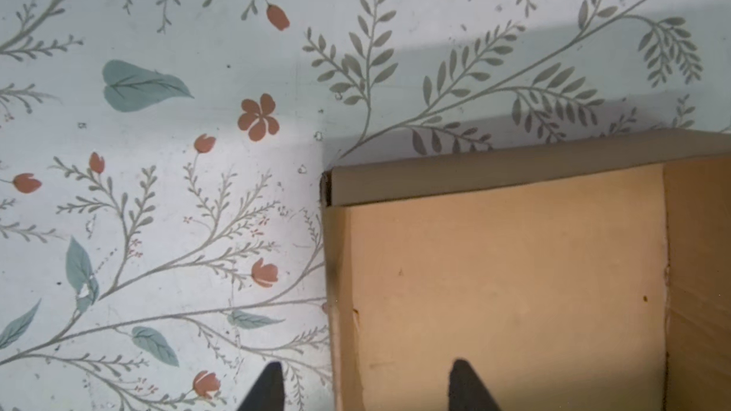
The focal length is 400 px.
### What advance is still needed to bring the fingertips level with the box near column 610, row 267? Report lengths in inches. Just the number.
2.9

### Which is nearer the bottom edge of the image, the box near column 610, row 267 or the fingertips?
the fingertips

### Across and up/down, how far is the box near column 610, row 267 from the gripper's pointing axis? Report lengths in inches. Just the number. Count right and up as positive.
[4.2, -1.2]

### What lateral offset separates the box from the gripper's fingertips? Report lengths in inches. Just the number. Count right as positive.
4.2

